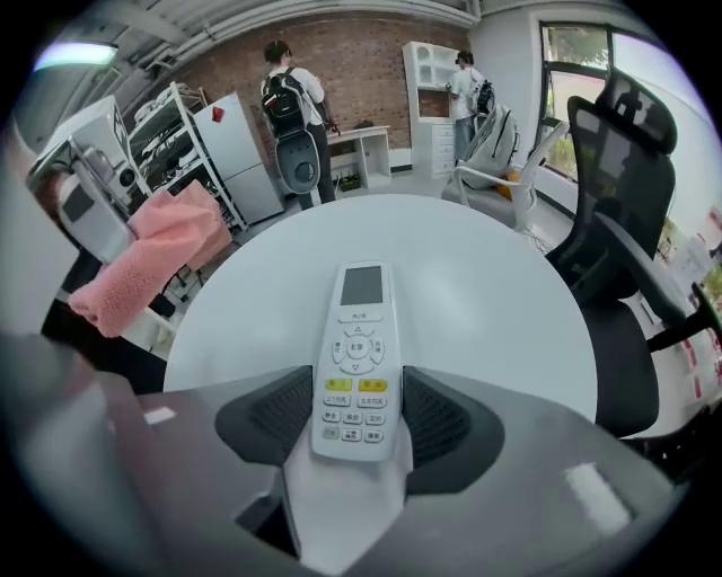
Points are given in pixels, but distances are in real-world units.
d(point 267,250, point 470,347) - 285 mm
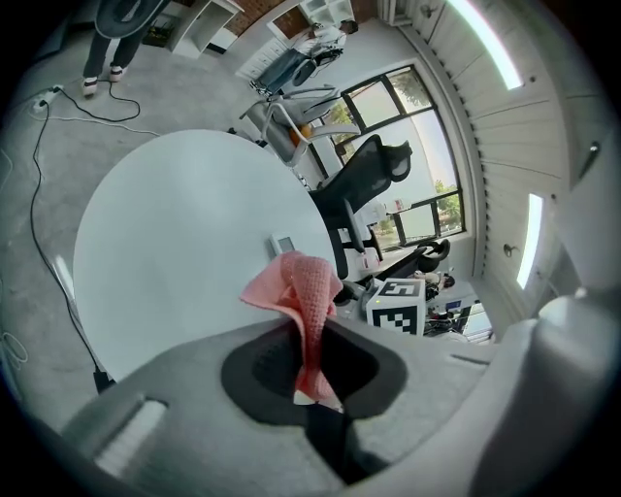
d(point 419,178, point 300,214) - 3199 mm
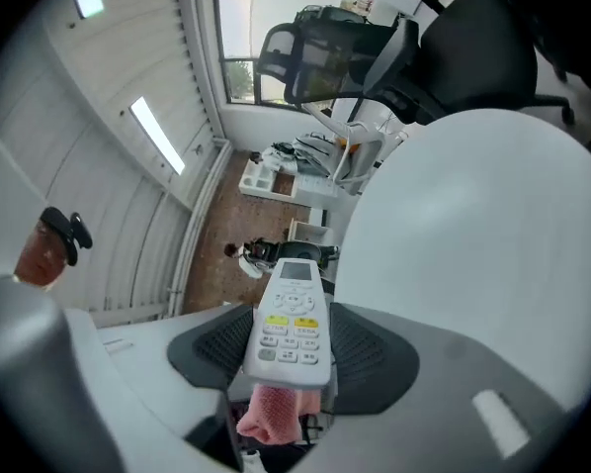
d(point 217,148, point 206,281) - 3134 mm
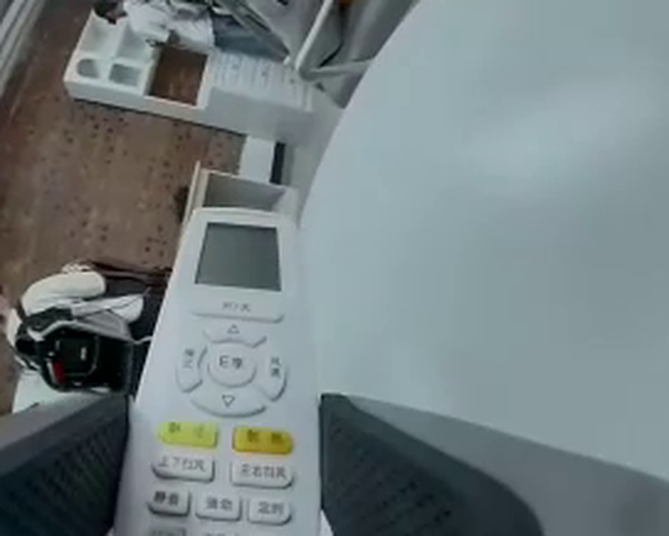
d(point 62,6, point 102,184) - 1930 mm
